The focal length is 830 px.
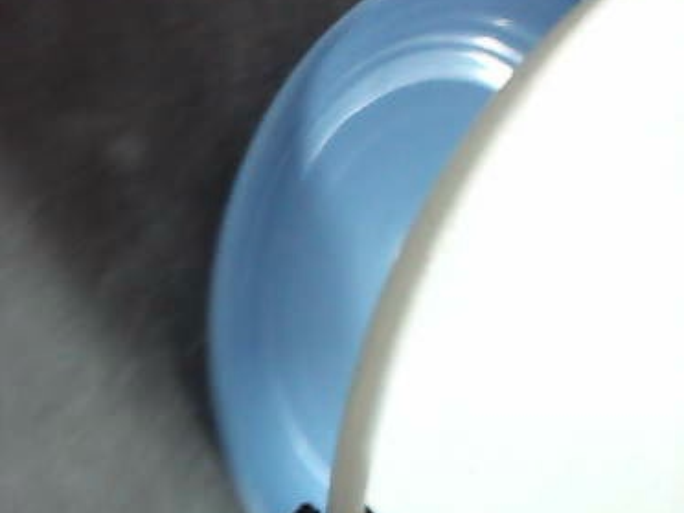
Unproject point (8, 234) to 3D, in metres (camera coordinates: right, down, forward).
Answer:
(-0.078, -0.005, 0.197)

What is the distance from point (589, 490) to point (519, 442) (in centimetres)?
2.2

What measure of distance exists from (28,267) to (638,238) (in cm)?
13.8

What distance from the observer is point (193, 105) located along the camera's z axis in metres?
0.223

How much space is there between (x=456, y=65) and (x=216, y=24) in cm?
7.7

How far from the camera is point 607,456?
0.481 feet

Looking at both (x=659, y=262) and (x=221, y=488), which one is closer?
(x=659, y=262)

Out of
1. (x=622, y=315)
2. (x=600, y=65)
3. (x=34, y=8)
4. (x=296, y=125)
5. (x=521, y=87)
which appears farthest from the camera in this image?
(x=296, y=125)

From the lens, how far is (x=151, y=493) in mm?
222

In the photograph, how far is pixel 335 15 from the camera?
248mm

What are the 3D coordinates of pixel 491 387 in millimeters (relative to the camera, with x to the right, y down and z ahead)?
(23, 20, 127)

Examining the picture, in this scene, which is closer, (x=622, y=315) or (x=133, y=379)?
(x=622, y=315)

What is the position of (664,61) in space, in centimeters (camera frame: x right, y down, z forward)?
(5.0, -3.0, 13.4)

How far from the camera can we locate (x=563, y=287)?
0.441ft

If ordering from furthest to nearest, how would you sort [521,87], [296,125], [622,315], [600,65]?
[296,125]
[622,315]
[600,65]
[521,87]

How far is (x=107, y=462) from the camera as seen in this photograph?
214mm

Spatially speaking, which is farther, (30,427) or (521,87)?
(30,427)

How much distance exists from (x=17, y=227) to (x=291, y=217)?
0.232 feet

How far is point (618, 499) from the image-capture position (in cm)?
15.0

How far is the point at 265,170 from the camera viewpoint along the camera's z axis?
0.711ft

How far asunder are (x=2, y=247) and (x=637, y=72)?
143 millimetres

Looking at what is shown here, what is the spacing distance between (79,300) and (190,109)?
58 millimetres

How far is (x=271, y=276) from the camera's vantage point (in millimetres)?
228
